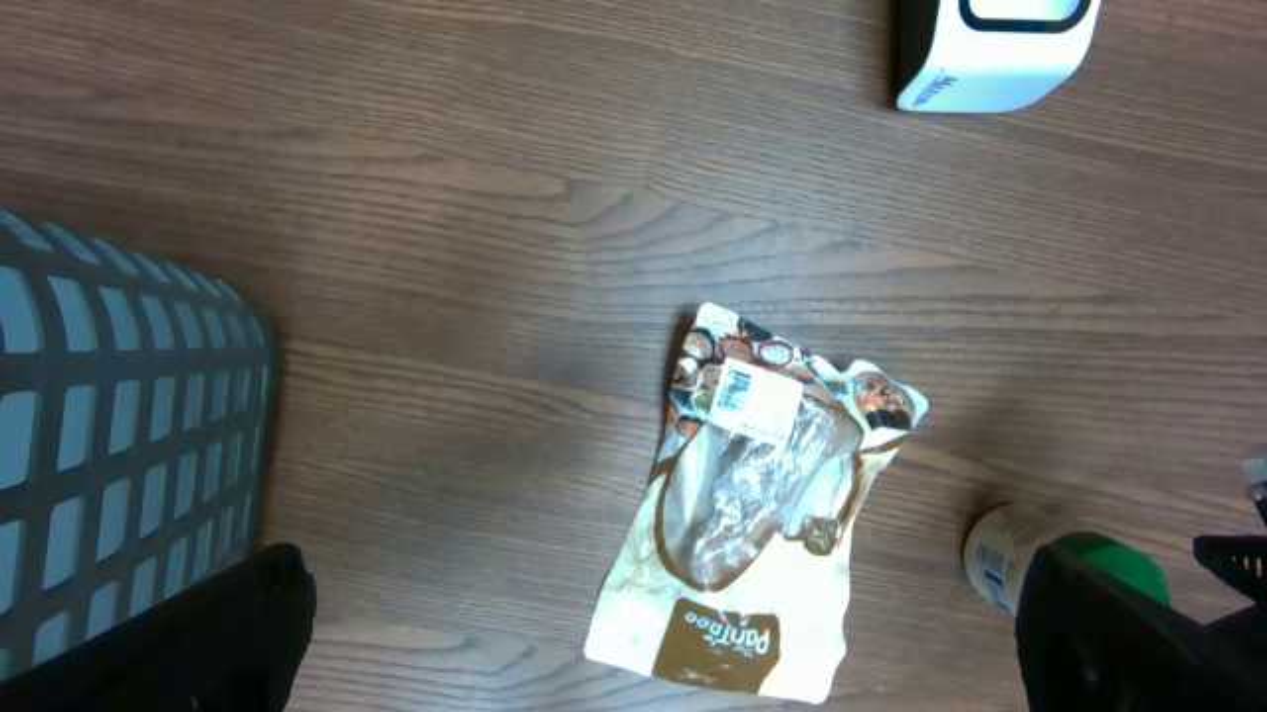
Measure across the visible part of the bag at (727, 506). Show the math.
Physical span ≈ 12.9 cm
Edges: (652, 481), (849, 547)
Span in pixels = √((849 − 652)² + (547 − 481)²) = 208 px
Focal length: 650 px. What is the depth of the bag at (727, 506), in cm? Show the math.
Distance from the camera = focal length × physical span / span in pixels = 650 × 12.9 / 208 = 40.3 cm
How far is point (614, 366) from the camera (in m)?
0.393
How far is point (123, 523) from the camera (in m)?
0.227
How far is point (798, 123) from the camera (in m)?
0.396
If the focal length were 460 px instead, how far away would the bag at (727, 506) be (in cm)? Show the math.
Distance from the camera = focal length × physical span / span in pixels = 460 × 12.9 / 208 = 28.5 cm
